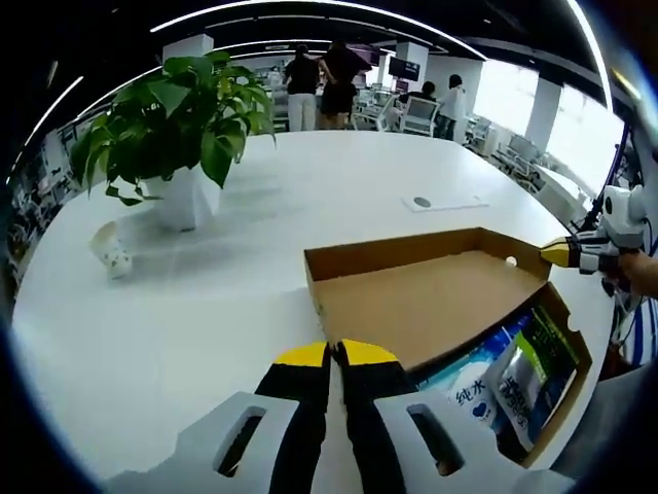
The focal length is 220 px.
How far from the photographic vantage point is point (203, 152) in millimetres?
197

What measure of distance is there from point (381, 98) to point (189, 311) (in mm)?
4488

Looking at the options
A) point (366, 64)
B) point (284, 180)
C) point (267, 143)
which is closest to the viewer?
point (284, 180)

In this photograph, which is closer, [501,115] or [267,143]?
[267,143]

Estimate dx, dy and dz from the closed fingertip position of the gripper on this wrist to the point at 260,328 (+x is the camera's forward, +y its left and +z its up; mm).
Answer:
(104, 85, -47)

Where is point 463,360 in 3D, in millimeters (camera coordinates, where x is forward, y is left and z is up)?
(157, -119, -108)

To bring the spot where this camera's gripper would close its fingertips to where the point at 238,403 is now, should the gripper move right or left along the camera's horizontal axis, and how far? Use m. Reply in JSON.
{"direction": "left", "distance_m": 0.030}

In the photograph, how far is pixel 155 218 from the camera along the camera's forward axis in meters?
0.357

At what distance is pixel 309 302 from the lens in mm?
261

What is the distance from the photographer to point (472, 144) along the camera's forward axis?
357.8 centimetres

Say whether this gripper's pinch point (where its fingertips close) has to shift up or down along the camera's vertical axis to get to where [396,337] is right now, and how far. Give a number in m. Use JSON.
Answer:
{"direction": "down", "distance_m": 0.023}

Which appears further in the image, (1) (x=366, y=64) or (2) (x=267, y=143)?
(1) (x=366, y=64)

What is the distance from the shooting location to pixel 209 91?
0.202 m

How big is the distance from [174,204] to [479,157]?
3.898 ft

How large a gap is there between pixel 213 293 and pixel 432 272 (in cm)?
29.1

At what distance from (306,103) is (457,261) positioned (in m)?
2.647

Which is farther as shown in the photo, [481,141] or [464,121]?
[481,141]

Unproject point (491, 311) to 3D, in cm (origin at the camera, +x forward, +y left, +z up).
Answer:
(16.6, -15.3, -6.5)

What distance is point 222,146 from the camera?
0.729 feet

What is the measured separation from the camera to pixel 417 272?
264mm

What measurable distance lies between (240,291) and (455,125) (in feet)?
13.381

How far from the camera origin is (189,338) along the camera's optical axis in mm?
202

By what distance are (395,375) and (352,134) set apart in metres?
0.901

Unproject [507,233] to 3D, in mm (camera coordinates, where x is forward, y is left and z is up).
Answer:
(403, -412, 28)

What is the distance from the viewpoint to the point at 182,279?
0.262 metres

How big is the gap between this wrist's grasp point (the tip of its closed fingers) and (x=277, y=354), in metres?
0.124

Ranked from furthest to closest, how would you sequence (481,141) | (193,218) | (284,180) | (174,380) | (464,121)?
(481,141) → (464,121) → (284,180) → (193,218) → (174,380)
